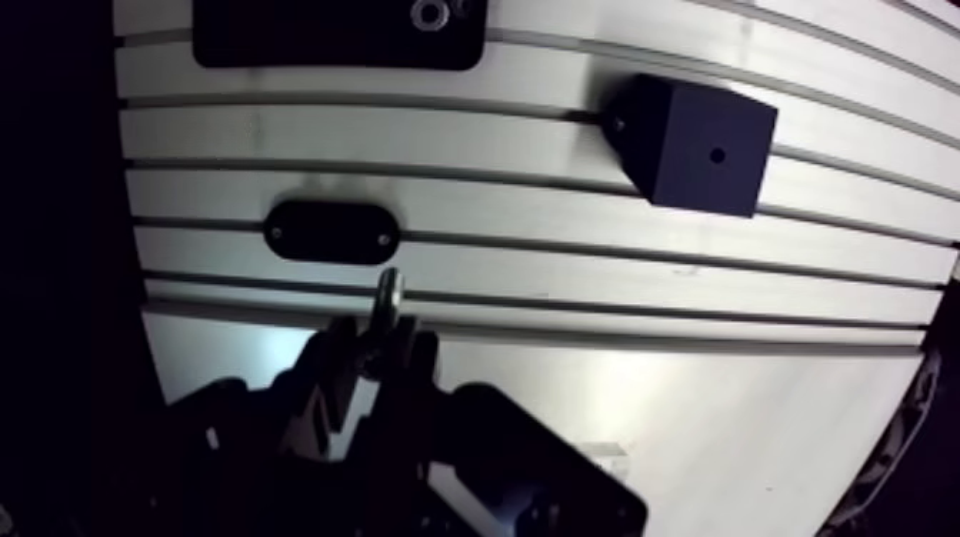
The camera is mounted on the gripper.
### Please work out how wide the oval black bracket is. Round it.
0.04 meters, roughly.

